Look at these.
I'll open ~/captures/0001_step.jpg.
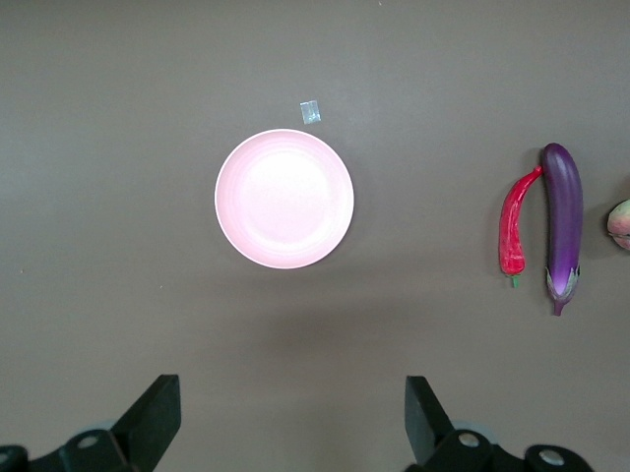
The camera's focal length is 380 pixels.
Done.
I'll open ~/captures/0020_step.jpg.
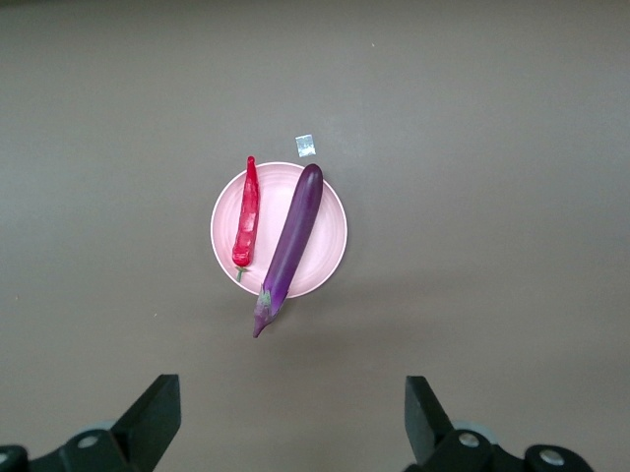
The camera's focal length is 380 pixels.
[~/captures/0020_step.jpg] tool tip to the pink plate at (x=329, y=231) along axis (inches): 15.7
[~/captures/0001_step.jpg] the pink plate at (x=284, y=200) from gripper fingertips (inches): 16.2
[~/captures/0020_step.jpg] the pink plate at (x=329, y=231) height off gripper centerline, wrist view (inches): up 1.6
